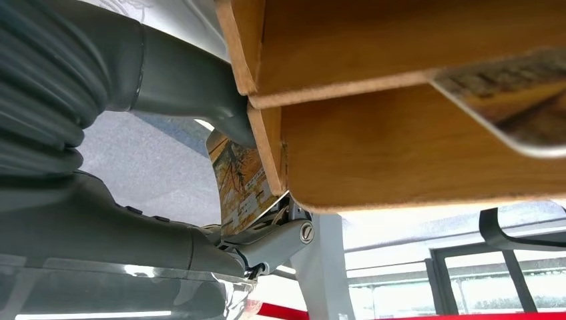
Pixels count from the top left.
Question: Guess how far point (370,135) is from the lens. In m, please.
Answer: 0.093

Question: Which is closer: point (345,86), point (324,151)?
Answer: point (345,86)

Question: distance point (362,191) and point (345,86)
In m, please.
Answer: 0.031

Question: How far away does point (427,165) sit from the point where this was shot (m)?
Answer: 0.083

